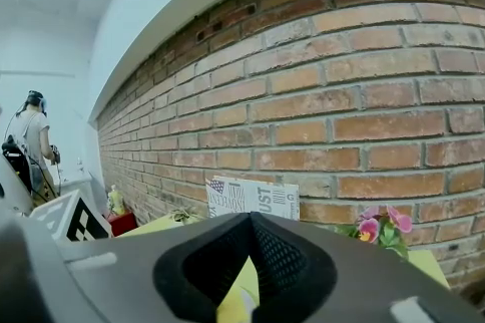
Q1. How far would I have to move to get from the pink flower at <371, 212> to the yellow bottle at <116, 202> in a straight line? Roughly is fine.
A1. The distance separating the pink flower at <371, 212> and the yellow bottle at <116, 202> is roughly 140 centimetres.

